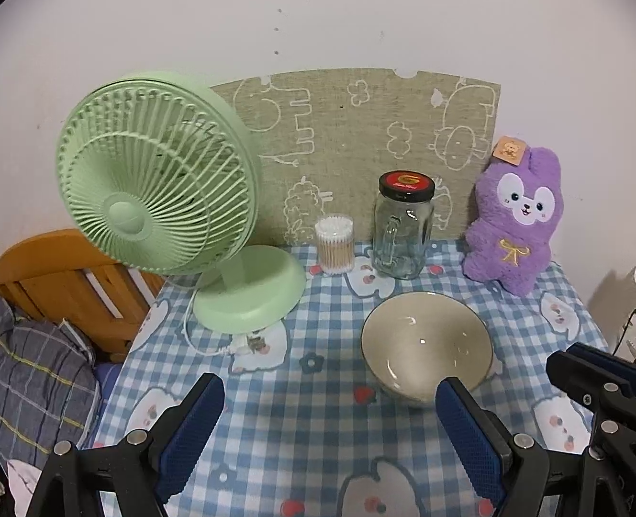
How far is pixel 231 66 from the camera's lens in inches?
12.74

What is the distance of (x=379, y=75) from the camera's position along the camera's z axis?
32.6 cm

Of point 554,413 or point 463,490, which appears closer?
point 463,490

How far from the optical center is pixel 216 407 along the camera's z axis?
89 millimetres

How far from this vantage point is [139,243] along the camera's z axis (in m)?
0.229

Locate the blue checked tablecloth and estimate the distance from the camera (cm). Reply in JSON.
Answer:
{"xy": [306, 422], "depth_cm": 26.4}

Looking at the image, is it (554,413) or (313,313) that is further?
(313,313)

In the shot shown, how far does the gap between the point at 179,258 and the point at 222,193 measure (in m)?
0.080

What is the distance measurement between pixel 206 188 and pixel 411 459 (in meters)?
0.295

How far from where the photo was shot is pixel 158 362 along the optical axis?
0.334 meters

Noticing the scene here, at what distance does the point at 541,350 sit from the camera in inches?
11.30

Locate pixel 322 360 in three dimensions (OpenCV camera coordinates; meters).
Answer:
(0.005, 0.116, 0.321)

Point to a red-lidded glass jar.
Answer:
(403, 226)

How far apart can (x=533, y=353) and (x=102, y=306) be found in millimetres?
920

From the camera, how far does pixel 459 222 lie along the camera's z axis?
450 millimetres

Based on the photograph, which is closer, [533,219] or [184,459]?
[184,459]

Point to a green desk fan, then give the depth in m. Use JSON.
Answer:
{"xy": [158, 196], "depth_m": 0.197}

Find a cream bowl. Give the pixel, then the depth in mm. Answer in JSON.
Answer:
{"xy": [426, 344], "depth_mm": 288}

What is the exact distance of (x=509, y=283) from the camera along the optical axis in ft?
1.181

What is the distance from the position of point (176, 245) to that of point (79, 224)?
0.113 meters

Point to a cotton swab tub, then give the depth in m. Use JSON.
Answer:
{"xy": [335, 245], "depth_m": 0.401}

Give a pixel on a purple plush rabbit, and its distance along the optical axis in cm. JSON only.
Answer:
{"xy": [514, 219], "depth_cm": 32.8}

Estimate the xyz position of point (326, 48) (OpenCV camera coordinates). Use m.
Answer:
(0.007, -0.271, 0.307)
